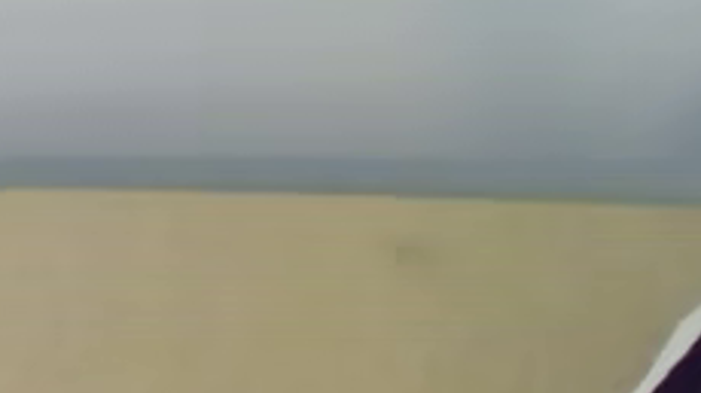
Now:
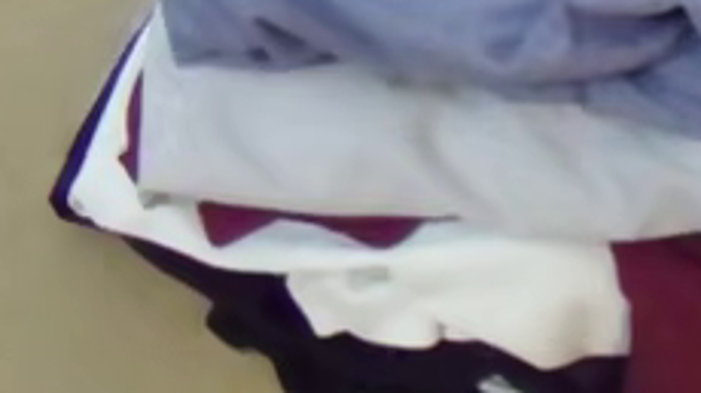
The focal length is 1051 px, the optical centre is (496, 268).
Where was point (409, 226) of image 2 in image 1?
out of view
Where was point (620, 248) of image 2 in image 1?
out of view
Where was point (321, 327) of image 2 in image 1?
out of view
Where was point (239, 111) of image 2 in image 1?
out of view
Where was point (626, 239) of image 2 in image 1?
out of view
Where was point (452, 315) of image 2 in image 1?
out of view
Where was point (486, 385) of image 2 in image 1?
out of view
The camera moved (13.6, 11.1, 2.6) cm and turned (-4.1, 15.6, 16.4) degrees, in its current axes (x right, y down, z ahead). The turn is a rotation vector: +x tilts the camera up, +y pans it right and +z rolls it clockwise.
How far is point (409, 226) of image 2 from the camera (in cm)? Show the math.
Match in image 1: out of view, so can't triangulate
Estimated depth ~ 35.7 cm
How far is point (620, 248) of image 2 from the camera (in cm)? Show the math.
Match in image 1: out of view, so can't triangulate
Estimated depth ~ 35.7 cm
